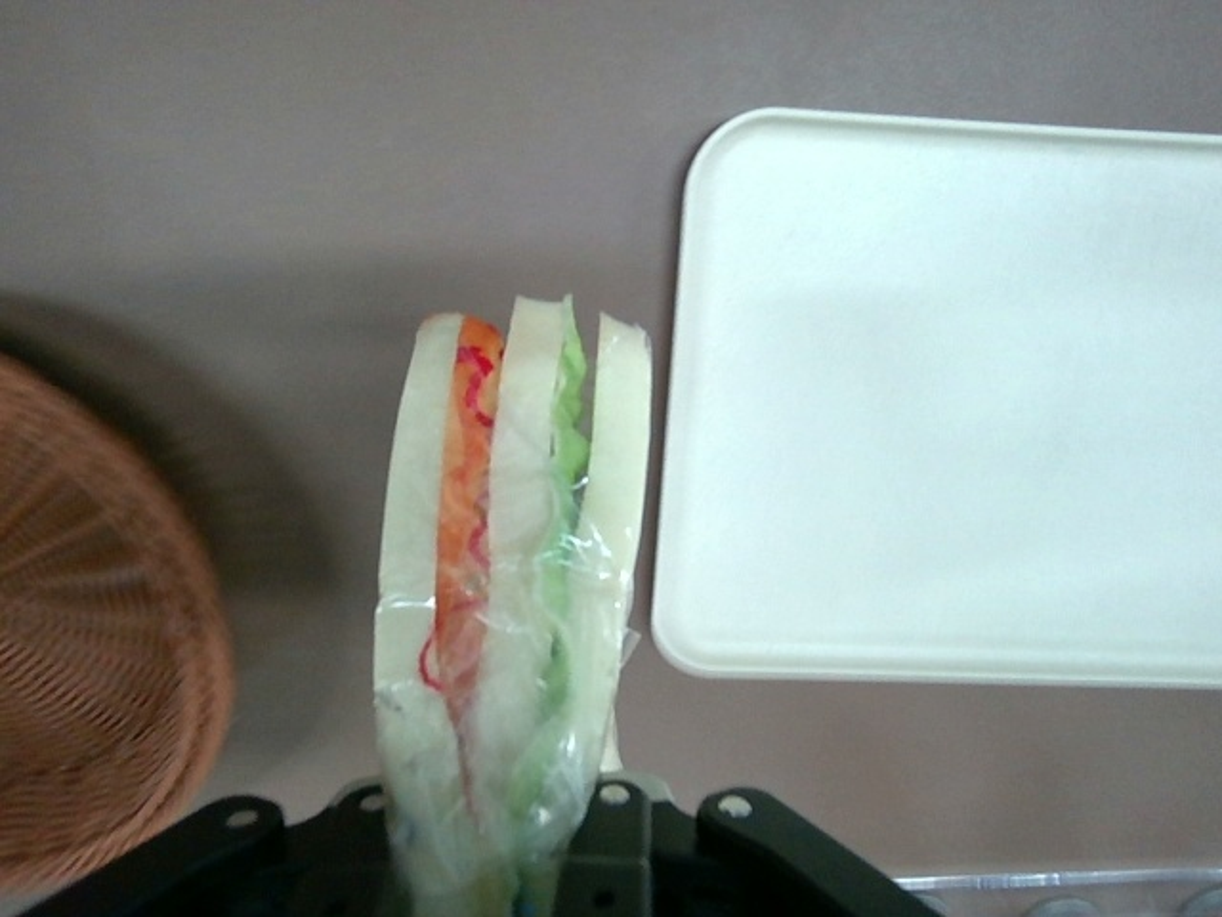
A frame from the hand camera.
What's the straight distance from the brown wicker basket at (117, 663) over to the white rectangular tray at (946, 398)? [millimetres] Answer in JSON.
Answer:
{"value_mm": 427}
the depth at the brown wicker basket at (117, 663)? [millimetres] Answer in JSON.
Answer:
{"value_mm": 371}
